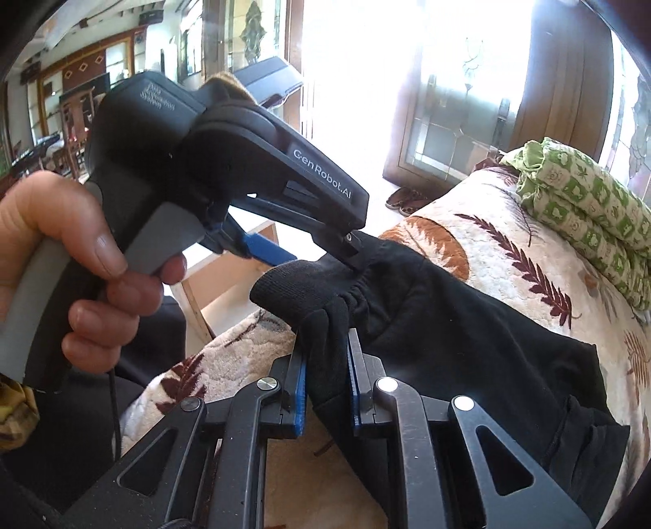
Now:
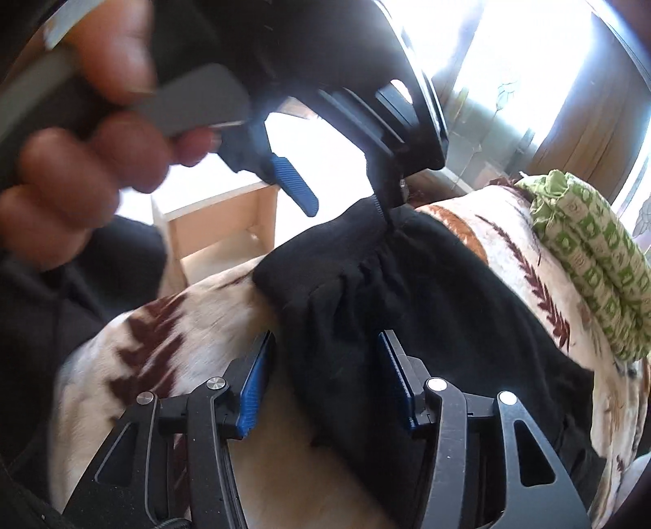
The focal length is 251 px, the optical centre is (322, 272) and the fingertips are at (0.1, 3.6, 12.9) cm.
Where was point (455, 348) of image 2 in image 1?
[431, 356]
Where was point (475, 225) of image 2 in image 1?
[454, 226]
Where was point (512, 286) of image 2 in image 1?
[496, 281]
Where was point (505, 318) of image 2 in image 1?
[476, 322]
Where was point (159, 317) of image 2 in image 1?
[184, 376]
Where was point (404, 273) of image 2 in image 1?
[380, 299]
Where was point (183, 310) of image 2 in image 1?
[201, 368]
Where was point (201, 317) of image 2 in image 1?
[215, 371]
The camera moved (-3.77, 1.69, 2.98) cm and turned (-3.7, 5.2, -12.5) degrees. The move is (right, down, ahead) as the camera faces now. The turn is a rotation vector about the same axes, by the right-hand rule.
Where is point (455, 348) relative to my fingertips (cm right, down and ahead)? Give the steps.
Match in image 1: (431, 356)
Lens distortion: too large to triangulate
Depth ≈ 12.3 cm
Right of the camera ≈ 7.5 cm
Down from the camera ≈ 4.3 cm
From the fingertips = (right, down, depth) - fingertips = (7.5, 4.3, 12.3) - (0.1, 3.6, 12.9) = (7.4, 0.7, -0.6) cm
Is that point where the fingertips would close? no
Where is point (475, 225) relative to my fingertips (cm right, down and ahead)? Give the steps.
Match in image 1: (454, 226)
Lens distortion: too large to triangulate
Depth ≈ 26.8 cm
Right of the camera ≈ 19.1 cm
Down from the camera ≈ -5.9 cm
From the fingertips = (right, down, depth) - fingertips = (19.1, -5.9, 26.8) - (0.1, 3.6, 12.9) = (19.0, -9.5, 13.9) cm
Is that point where the fingertips would close? no
